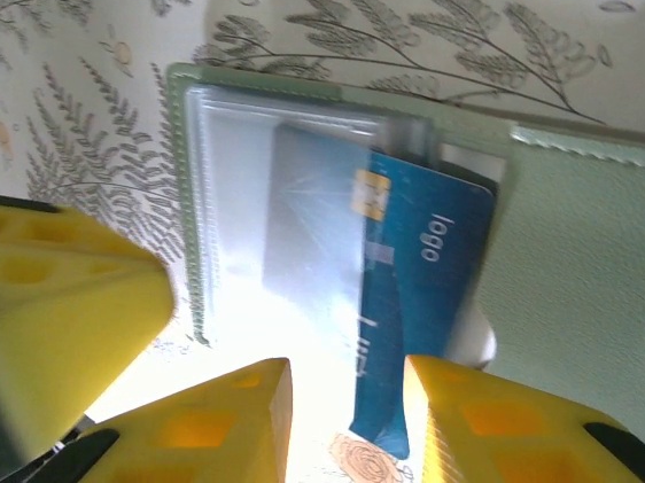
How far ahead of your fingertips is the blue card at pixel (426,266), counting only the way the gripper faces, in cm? 1.7cm
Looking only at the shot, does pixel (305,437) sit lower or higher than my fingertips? lower
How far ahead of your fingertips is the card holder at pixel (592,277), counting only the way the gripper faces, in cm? 0.9cm
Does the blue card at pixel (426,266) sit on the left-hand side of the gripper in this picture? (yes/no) no
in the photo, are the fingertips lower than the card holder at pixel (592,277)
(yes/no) yes
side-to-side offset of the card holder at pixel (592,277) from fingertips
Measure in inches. right by 2.0in
